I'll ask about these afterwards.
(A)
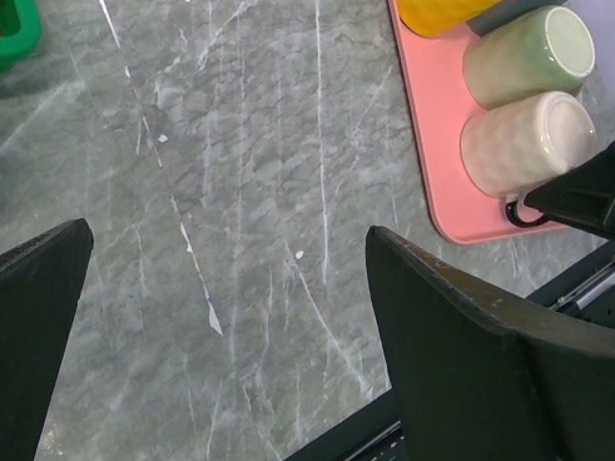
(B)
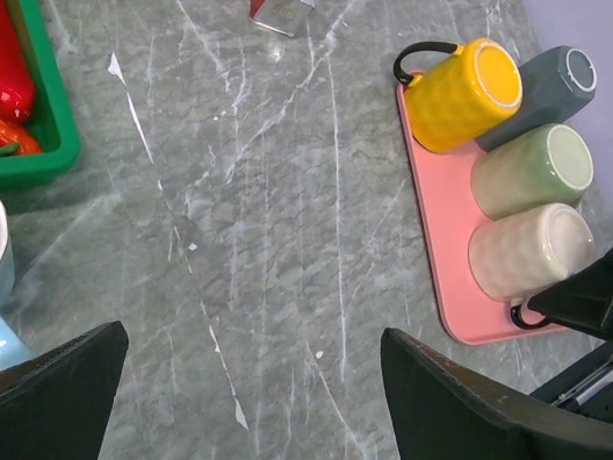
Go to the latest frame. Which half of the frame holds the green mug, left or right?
right
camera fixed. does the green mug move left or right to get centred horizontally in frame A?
left
